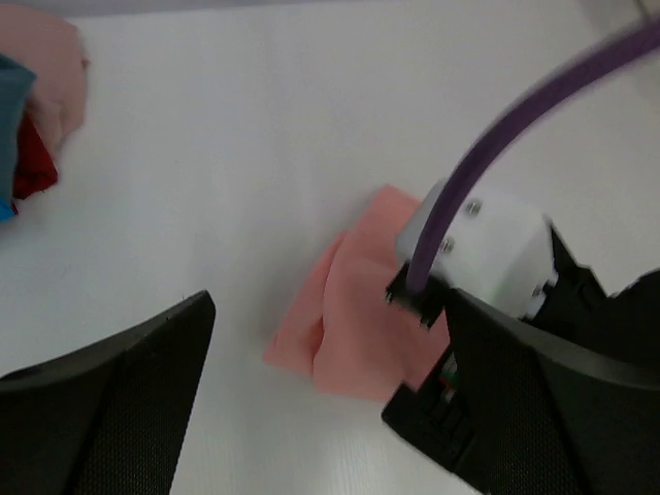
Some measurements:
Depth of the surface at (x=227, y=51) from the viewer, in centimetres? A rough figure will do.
48
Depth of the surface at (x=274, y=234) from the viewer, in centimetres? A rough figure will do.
40
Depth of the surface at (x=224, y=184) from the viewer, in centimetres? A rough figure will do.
42
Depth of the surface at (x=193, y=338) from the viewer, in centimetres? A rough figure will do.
13
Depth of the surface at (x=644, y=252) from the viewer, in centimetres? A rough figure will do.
41
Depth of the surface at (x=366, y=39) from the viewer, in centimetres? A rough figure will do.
50
